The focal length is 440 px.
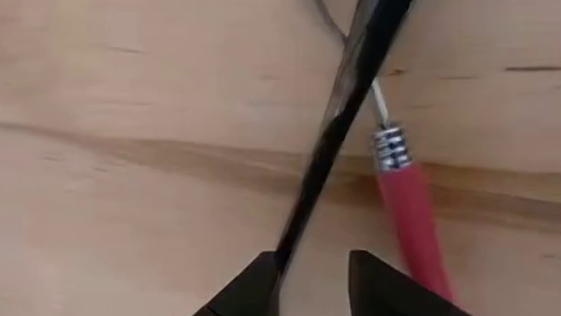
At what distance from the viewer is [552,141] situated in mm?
98

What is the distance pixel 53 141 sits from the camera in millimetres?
134

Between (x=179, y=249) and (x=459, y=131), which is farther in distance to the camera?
(x=179, y=249)

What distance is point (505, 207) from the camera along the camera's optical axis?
0.103 meters

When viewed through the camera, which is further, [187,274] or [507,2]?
[187,274]

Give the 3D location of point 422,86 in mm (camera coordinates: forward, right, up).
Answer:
(104, 33, 17)

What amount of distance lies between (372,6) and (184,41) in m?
0.049

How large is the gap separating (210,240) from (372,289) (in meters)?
0.056

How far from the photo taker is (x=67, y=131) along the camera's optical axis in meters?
0.132

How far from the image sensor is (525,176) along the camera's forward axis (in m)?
0.101

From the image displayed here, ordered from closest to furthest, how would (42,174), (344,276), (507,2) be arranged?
1. (507,2)
2. (344,276)
3. (42,174)

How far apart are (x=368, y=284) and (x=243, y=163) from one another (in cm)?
4.8

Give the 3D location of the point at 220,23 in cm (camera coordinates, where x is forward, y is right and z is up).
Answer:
(11.4, -1.5, 3.4)

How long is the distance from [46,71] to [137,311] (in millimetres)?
78

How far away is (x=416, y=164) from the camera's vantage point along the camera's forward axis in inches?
4.17

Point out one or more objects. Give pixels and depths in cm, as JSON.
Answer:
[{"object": "red-handled utensil", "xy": [412, 222], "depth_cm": 10.5}, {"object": "dark grey fork", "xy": [354, 57], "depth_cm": 10.7}]

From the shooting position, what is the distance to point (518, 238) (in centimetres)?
10.4

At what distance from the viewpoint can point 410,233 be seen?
10.6 cm
